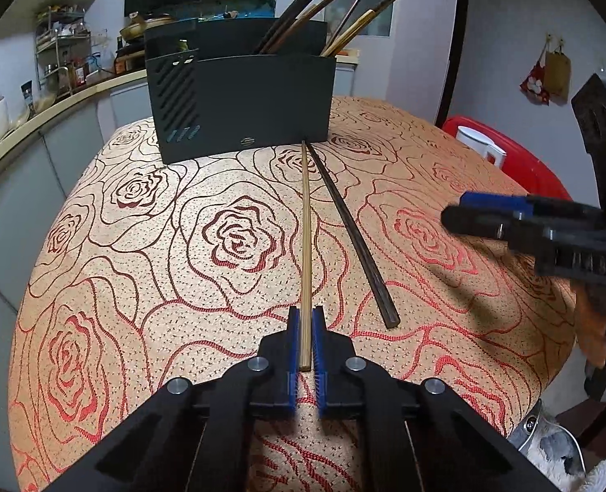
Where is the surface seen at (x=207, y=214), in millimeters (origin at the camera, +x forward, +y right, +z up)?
(189, -75, 25)

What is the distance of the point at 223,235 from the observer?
0.172 meters

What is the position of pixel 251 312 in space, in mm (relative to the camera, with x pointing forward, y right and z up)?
(131, -28, -36)

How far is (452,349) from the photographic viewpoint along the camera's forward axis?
118 millimetres

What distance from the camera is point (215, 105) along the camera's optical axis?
22.9 centimetres

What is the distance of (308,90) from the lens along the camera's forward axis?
0.252 m

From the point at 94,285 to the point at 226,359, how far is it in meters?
0.112

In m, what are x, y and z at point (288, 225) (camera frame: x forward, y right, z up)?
(0.184, -0.011, 0.015)

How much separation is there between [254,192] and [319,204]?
2.23 inches

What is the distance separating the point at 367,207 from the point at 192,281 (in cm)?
14.7

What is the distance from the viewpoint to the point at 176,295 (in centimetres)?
13.4

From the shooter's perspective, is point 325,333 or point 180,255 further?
point 180,255

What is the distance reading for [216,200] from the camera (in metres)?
0.202

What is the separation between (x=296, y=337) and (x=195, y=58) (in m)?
0.259

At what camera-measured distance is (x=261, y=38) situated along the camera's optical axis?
22.0 centimetres

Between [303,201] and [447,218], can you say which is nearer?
[447,218]

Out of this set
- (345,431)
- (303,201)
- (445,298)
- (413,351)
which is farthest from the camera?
(303,201)

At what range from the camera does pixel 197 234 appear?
0.171 metres

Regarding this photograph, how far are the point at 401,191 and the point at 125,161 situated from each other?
13.26 inches

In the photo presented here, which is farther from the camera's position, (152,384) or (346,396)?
(152,384)

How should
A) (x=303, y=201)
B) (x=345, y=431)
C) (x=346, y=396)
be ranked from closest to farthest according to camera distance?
(x=346, y=396) → (x=345, y=431) → (x=303, y=201)

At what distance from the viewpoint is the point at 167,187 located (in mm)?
216

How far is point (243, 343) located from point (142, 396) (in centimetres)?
6.1
